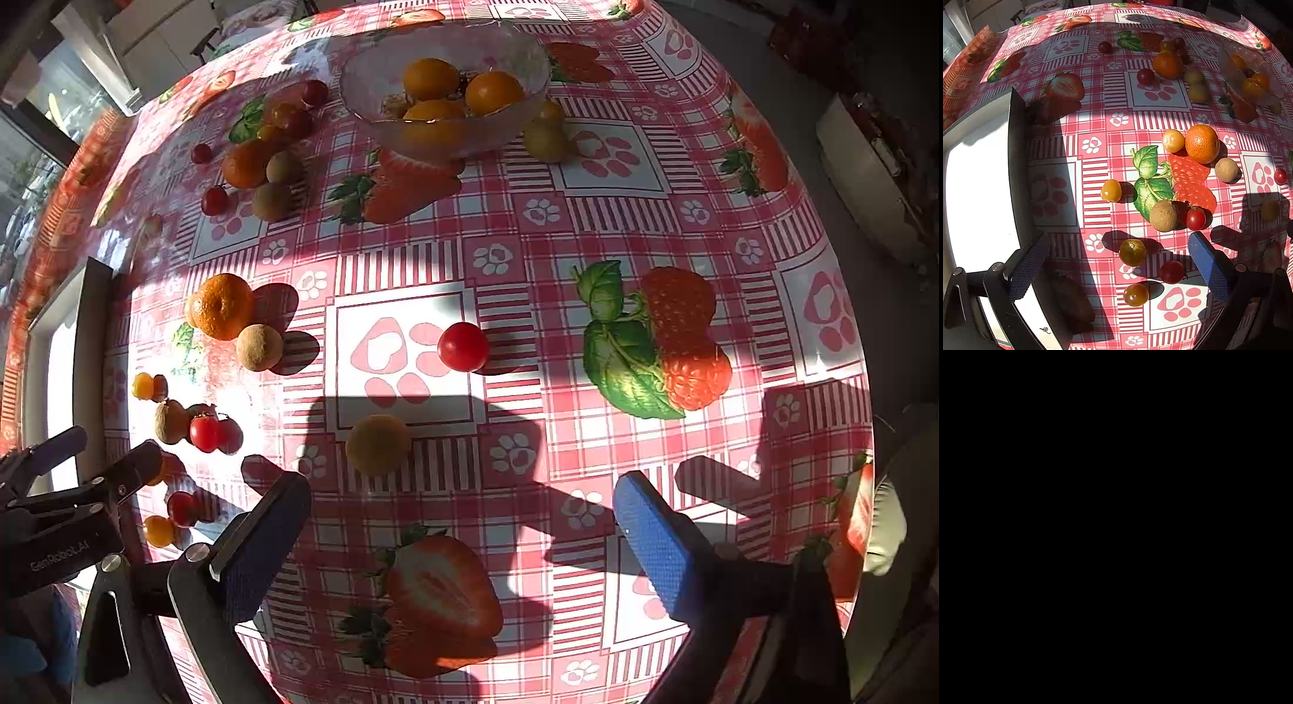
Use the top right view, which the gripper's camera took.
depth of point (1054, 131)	16.8 centimeters
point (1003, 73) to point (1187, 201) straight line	35.2 centimeters
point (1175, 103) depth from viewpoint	17.4 centimeters
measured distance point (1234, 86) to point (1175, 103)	11.1 centimeters
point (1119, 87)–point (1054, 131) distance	9.3 centimeters
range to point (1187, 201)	14.7 centimeters
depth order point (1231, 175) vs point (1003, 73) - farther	Point (1003, 73)
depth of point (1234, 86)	17.0 centimeters
